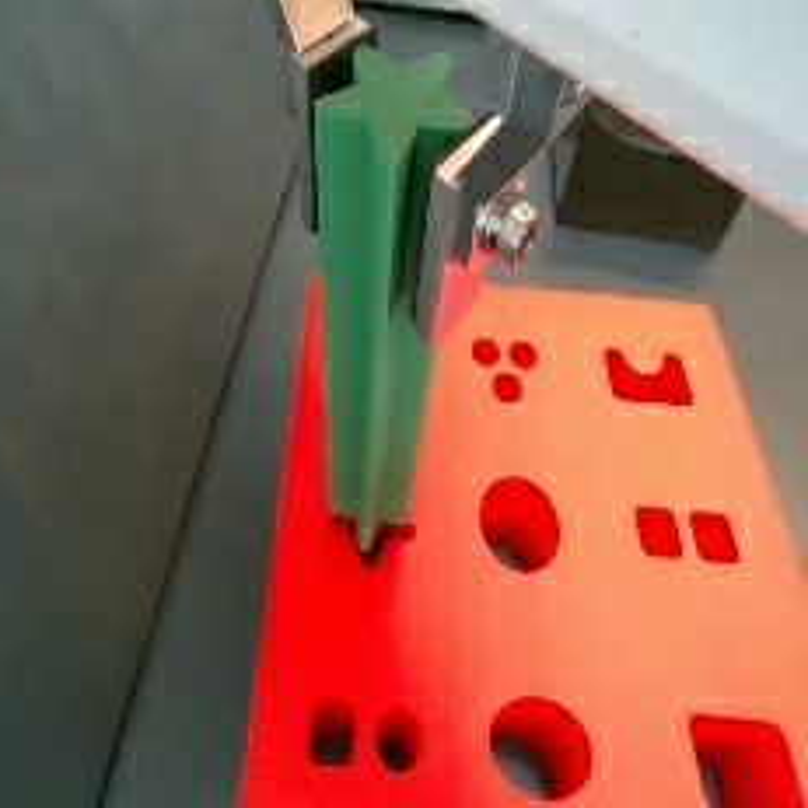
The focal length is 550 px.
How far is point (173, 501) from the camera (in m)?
0.29
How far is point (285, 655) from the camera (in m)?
0.22
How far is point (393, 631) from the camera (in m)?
0.22
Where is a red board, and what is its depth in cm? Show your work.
Pixel: (599, 571)
Edges: (278, 547), (792, 547)
Apparent span = 792 - 278 = 514 px
Physical span ~ 22.7 cm
Distance = focal length * physical span / apparent span = 550 * 22.7 / 514 = 24.3 cm
